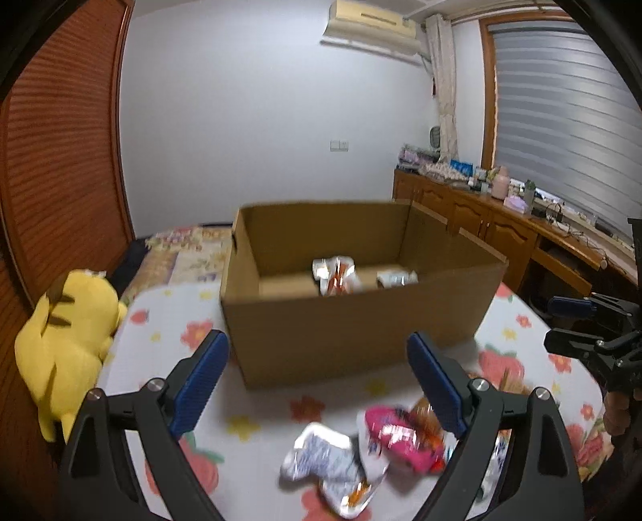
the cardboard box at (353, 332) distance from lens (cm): 20.2
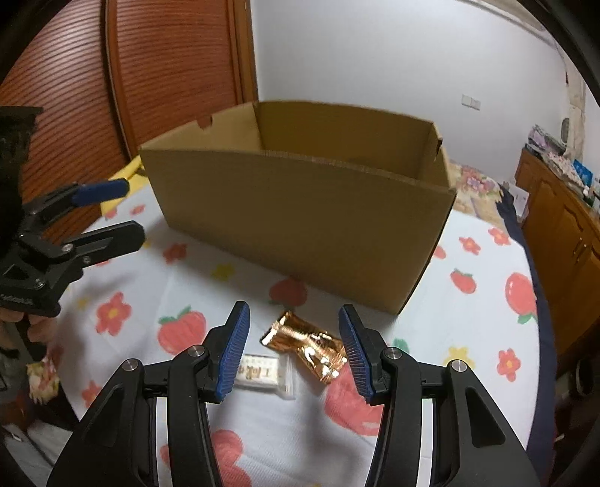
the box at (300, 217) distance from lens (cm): 15.7
